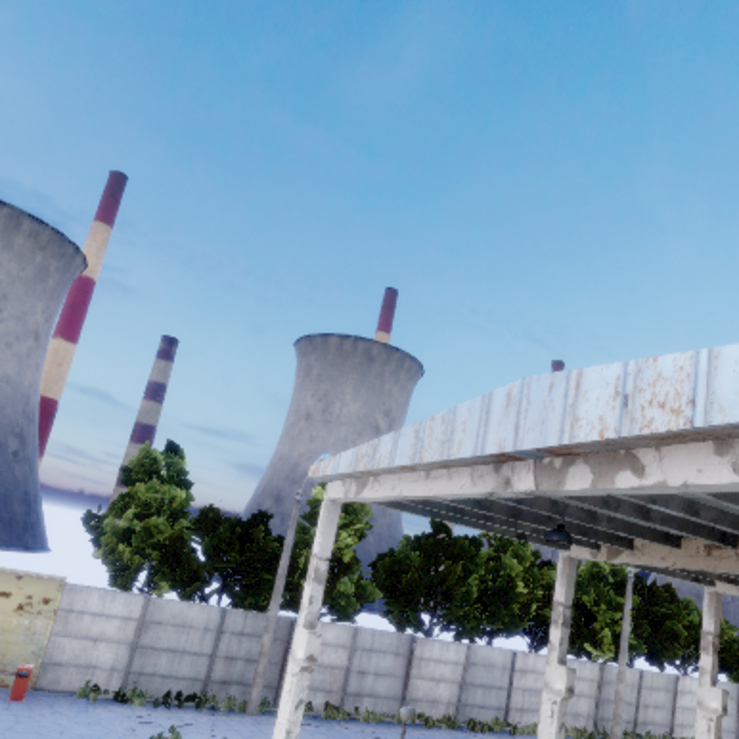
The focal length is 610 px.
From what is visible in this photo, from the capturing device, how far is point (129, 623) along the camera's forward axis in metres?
22.6

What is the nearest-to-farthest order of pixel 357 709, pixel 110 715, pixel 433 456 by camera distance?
pixel 433 456 → pixel 110 715 → pixel 357 709

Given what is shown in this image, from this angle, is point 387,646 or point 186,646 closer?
point 186,646

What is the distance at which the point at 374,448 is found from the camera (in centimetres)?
1092

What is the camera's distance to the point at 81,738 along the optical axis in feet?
56.2

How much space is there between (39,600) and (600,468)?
22.0m

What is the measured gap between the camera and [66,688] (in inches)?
835

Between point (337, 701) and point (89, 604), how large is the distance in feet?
36.6

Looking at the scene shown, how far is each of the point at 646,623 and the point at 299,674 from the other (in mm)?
37168

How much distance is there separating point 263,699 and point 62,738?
8.88 meters

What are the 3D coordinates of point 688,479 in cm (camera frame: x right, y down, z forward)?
(297, 105, 557)

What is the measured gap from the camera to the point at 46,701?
65.2 feet

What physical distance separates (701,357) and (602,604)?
122ft

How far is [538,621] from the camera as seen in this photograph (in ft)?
121

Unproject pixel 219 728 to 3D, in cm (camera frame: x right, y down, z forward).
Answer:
(-526, 1264, 2040)

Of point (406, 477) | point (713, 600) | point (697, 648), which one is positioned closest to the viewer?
point (406, 477)

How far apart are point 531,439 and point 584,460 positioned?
65 centimetres

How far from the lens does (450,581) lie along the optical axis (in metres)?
28.5

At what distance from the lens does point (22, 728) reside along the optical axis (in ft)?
55.9

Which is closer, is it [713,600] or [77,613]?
[713,600]

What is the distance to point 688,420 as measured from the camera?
533cm

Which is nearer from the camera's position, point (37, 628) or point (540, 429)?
point (540, 429)

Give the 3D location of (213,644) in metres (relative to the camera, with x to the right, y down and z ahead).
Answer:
(-6.22, 11.07, 23.58)
